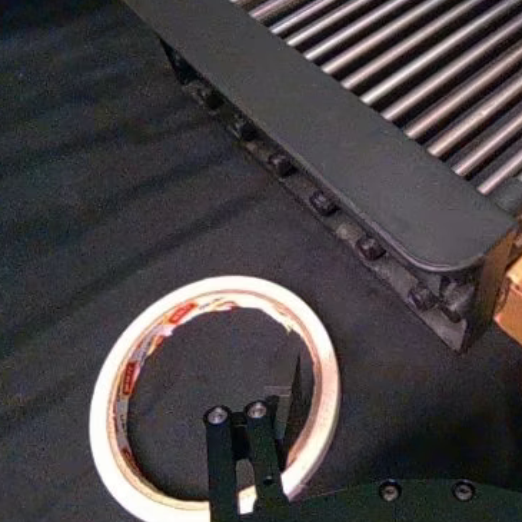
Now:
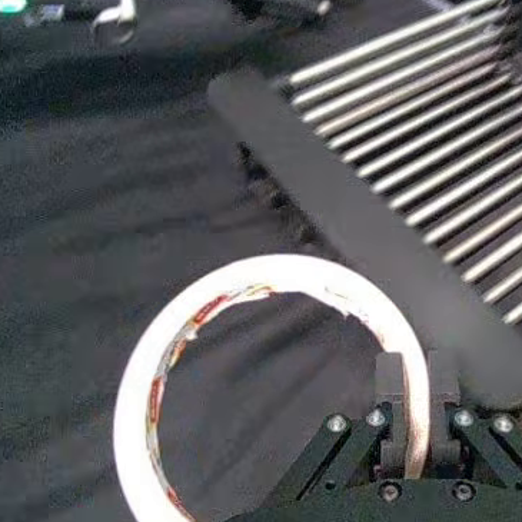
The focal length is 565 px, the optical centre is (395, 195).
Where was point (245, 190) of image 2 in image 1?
[180, 96]
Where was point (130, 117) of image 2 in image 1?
[48, 34]
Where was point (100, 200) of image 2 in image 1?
[20, 125]
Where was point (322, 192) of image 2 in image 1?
[235, 60]
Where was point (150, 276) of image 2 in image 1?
[80, 197]
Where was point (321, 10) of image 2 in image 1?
out of view
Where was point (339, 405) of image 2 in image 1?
hidden
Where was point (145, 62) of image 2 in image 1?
out of view
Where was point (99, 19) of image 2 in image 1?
out of view
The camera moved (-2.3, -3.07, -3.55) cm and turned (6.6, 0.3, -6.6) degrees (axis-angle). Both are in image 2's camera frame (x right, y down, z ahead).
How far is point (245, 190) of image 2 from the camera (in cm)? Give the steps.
Same point in image 1: (180, 96)
Lens distortion: small
With the camera's turn undone = (180, 96) rotated by (-6.6, -0.3, 6.6) degrees = (189, 138)
Shift in x = 189 - 245 = -56 px
Pixels from centre = 189 - 395 = -206 px
Depth = (focal length * move right - pixels from centre * move ahead) / shift = (565 * (-2.3) - (-206) * (-3.55)) / (-56) = (-1299.5 - 731.3) / (-56) = -2030.8 / (-56) = 36.3 cm
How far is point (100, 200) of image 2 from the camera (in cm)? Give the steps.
Same point in image 1: (20, 125)
Lens distortion: small
With the camera's turn undone = (20, 125) rotated by (-6.6, -0.3, 6.6) degrees = (27, 148)
Shift in x = 27 - 100 = -73 px
Pixels from centre = 27 - 395 = -368 px
Depth = (focal length * move right - pixels from centre * move ahead) / shift = (565 * (-2.3) - (-368) * (-3.55)) / (-73) = (-1299.5 - 1306.4) / (-73) = -2605.9 / (-73) = 35.7 cm
